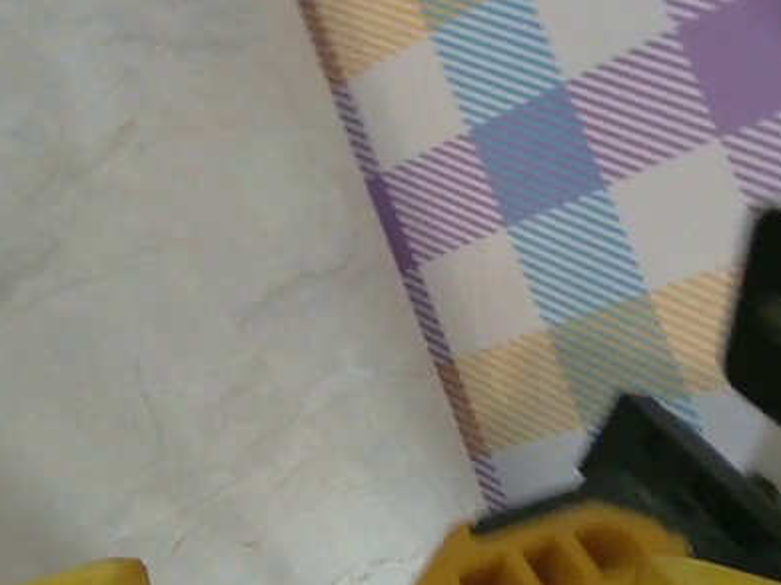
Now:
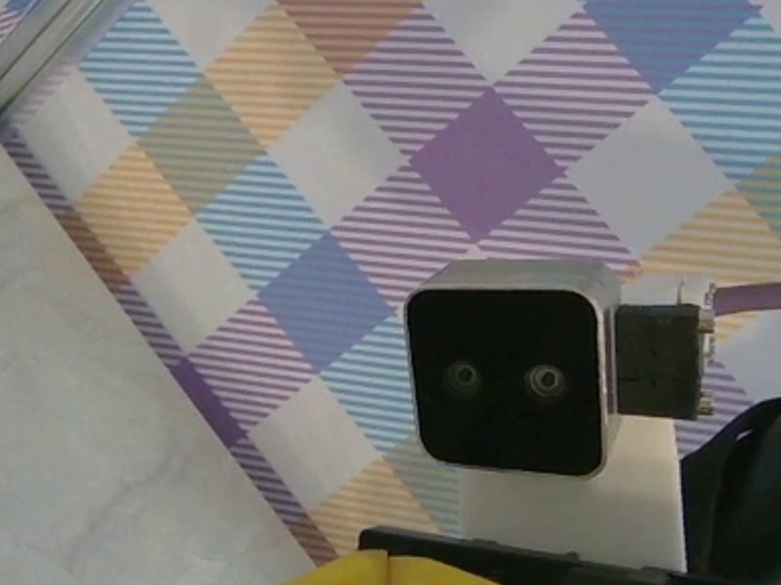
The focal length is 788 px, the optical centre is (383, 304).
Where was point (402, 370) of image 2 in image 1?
[597, 249]
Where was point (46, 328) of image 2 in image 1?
[267, 102]
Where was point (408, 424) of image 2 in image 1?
[583, 307]
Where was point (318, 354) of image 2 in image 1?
[513, 207]
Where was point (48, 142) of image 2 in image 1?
out of view
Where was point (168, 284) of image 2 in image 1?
[384, 97]
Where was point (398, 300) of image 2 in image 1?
[614, 176]
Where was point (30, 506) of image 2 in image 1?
[221, 261]
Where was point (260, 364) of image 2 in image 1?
[451, 201]
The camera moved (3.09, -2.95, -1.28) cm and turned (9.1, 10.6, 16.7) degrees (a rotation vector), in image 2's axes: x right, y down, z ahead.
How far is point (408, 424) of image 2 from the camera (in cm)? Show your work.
Match in image 1: (583, 307)
Lens distortion: small
With the camera's turn undone = (583, 307) rotated by (-9.1, -10.6, -16.7) degrees = (446, 394)
Disparity in x = 446 - 408 = 38 px
Pixels from centre = 446 - 383 = 63 px
Depth = (focal length * move right - pixels from centre * move ahead) / disparity = (788 * 3.09 - 63 * (-1.28)) / 38 = (2434.92 - (-80.64)) / 38 = 2515.56 / 38 = 66.2 cm
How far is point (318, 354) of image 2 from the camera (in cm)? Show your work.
Match in image 1: (513, 207)
Lens distortion: small
With the camera's turn undone = (513, 207) rotated by (-9.1, -10.6, -16.7) degrees = (353, 320)
Disparity in x = 353 - 318 = 35 px
Pixels from centre = 353 - 383 = -30 px
Depth = (focal length * move right - pixels from centre * move ahead) / disparity = (788 * 3.09 - (-30) * (-1.28)) / 35 = (2434.92 - 38.4) / 35 = 2396.52 / 35 = 68.5 cm
